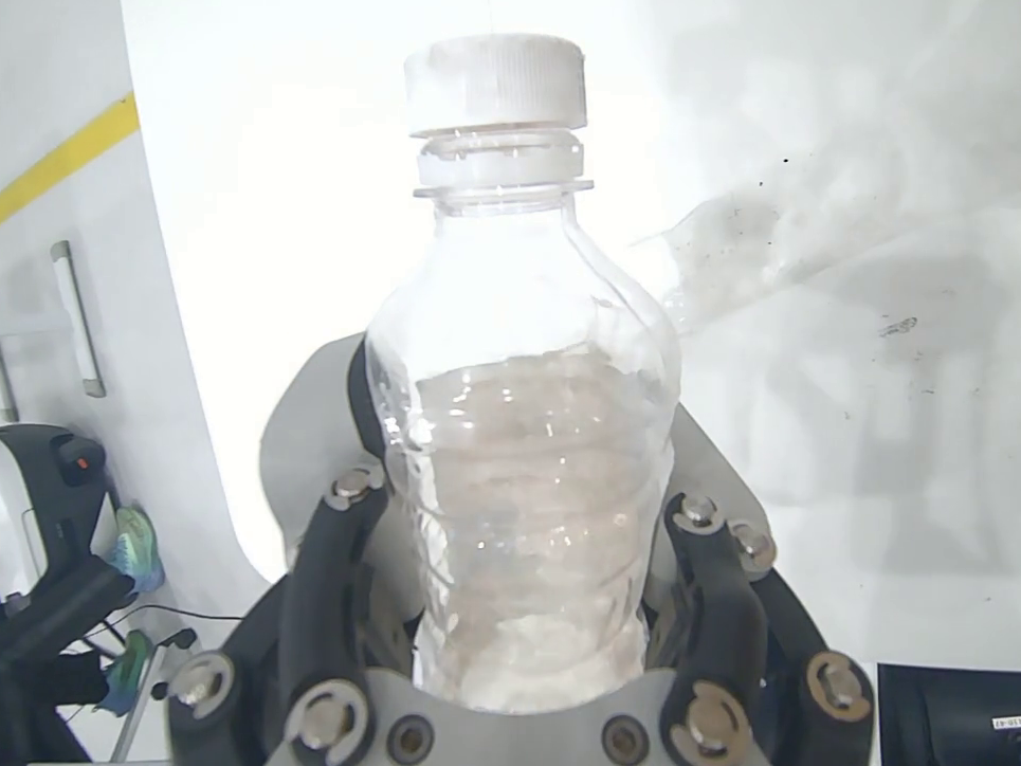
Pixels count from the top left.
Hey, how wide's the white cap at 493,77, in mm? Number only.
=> 14
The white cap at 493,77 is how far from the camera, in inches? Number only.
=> 3.1
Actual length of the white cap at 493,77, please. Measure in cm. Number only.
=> 3.0
